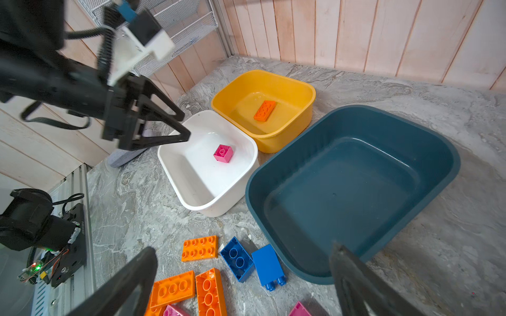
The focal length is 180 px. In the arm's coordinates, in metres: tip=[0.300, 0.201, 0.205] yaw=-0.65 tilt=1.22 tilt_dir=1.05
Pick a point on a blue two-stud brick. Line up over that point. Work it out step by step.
Blue two-stud brick: at (236, 258)
Spot straight below the gripper: (288, 295)
Gap right in the image ≈ -0.066 m
Gap up in the image ≈ 0.043 m
Image right, in the arm's axes = (cos(yaw), sin(yaw)) = (cos(-0.65), sin(-0.65)) = (0.796, -0.605)
Image up, in the arm's axes = (-sin(yaw), cos(yaw)) = (0.605, 0.796)
Move = gap right * image right + gap up * image up = -0.066 * (0.796, -0.605) + 0.043 * (0.605, 0.796) = (-0.027, 0.074) m
Target = tip + move = (0.300, 0.201) + (-0.027, 0.074) = (0.273, 0.275) m
Length of the move = sqrt((-0.027)^2 + 0.074^2) = 0.079 m
Lined up before the move (within 0.02 m)? 0.079 >= 0.02, so no
